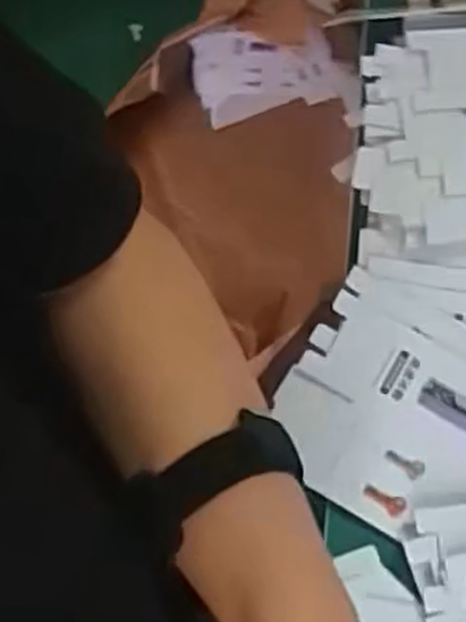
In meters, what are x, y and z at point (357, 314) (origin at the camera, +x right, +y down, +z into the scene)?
(0.096, 0.002, 0.616)

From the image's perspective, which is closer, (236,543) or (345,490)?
(236,543)

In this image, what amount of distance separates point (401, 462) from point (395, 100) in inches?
10.95

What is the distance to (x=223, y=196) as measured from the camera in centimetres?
169.8

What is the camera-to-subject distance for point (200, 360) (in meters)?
0.37

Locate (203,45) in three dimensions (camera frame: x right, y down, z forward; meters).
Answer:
(-0.055, -0.497, 1.497)

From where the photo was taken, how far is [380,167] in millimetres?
620

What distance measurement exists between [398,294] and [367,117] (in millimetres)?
145

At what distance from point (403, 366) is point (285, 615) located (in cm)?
33.9

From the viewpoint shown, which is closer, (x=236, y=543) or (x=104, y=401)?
(x=236, y=543)

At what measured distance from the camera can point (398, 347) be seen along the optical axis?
2.006ft

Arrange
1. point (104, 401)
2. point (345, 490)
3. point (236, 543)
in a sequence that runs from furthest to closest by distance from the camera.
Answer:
1. point (345, 490)
2. point (104, 401)
3. point (236, 543)

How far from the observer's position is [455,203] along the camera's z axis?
1.977ft

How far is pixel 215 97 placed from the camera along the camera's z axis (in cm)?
155.0

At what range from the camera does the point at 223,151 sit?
5.373 ft

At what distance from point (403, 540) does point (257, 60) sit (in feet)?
3.55

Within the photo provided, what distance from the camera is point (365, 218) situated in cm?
63.9

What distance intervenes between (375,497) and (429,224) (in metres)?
0.21

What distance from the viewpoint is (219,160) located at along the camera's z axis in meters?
1.65

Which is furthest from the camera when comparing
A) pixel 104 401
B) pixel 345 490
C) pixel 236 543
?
pixel 345 490

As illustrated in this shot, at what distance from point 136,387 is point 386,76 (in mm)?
386

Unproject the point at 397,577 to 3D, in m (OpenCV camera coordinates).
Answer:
(0.119, 0.190, 0.596)
